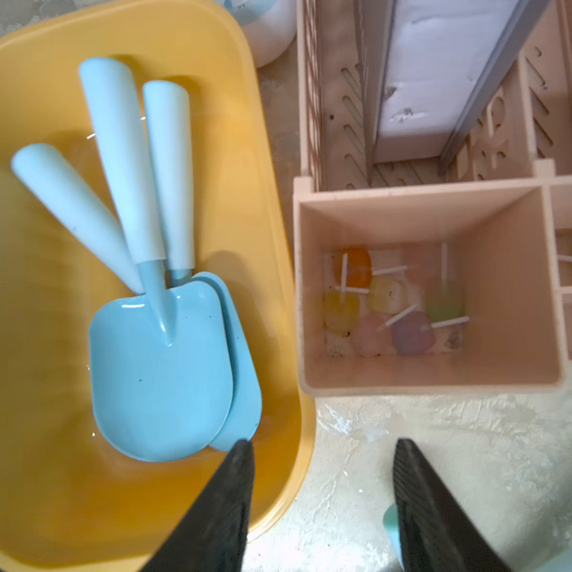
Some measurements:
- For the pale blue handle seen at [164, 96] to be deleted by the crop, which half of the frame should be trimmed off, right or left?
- left
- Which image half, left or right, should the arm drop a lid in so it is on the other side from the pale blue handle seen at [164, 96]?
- right
